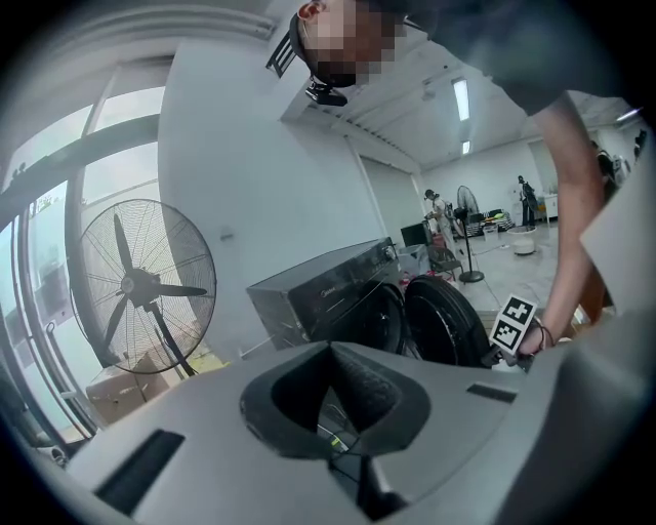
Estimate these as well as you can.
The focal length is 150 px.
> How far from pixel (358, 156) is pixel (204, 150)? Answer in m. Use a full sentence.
Measured in 3D, the distance from pixel (204, 150) to pixel (358, 156) is 2.047 m.
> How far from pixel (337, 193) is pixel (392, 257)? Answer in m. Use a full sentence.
Measured in 3D, the distance from pixel (392, 257) to pixel (337, 193) is 1.293 m.
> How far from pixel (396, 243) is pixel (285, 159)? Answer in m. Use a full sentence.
Measured in 3D, the distance from pixel (285, 159) to pixel (396, 243) is 2.304 m.
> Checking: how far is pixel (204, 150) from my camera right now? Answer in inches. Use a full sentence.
The camera is separated from pixel (204, 150) by 33.6 in.
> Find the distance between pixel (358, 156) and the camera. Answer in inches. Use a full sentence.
The range from the camera to pixel (358, 156) is 81.8 in.
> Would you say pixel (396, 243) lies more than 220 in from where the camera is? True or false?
false
